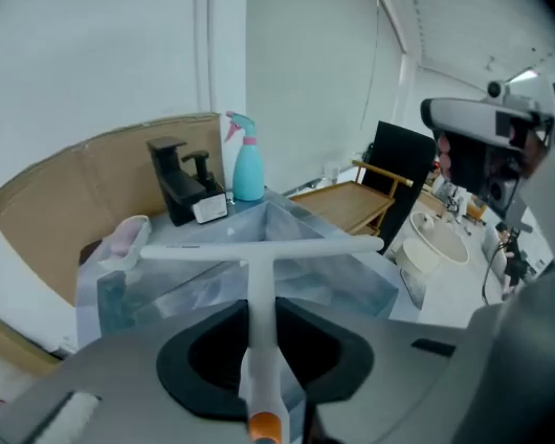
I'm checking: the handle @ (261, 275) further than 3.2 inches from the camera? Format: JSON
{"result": true}

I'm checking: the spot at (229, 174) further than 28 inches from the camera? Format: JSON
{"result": false}

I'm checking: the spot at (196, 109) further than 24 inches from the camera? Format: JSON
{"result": false}

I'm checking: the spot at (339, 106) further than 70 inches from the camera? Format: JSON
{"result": false}

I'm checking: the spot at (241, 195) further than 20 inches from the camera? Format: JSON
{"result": false}

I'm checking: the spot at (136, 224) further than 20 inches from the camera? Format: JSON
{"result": false}

